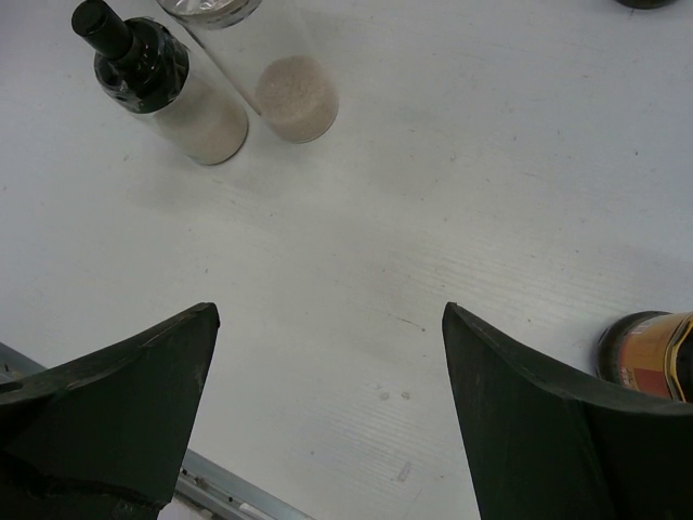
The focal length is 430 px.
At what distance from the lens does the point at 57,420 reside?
67 mm

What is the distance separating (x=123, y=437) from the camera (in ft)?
0.288

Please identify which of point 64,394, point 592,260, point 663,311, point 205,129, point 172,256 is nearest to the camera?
point 64,394

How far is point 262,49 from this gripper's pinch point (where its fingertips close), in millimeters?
178

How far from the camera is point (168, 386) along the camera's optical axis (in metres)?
0.110

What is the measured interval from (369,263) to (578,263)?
0.481ft

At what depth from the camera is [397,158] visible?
0.335m

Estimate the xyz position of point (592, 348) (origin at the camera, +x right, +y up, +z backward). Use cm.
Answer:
(16.4, -5.4, -27.9)

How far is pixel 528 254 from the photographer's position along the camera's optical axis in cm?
29.9

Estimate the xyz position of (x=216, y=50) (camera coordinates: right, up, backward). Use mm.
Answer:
(-75, 124, -242)

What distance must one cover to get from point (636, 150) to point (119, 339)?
0.432 meters

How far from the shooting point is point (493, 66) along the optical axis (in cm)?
33.0

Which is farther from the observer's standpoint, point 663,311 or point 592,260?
point 592,260

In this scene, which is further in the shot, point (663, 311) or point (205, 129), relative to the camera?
point (205, 129)

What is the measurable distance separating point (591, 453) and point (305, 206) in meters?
0.302

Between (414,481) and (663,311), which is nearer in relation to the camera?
(663,311)

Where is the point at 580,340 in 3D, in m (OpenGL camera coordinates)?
(0.157, -0.050, -0.282)

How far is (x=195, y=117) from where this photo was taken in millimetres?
310

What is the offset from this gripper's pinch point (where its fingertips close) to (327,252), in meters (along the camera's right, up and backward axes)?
(-0.009, 0.027, -0.185)

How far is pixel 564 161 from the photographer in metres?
0.305

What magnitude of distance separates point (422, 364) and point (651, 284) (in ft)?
0.527

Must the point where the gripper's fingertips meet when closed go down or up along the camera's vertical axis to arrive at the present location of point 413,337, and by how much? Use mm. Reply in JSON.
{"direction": "down", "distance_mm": 35}

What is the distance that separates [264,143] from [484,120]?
0.595ft

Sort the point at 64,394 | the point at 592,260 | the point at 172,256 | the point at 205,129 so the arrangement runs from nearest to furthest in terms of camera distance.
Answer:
the point at 64,394 < the point at 592,260 < the point at 205,129 < the point at 172,256

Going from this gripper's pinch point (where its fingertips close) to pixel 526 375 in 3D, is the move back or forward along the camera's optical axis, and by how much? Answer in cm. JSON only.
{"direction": "back", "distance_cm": 6.4}

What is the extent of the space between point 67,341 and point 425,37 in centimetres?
40.8

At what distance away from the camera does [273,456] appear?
31.6 centimetres
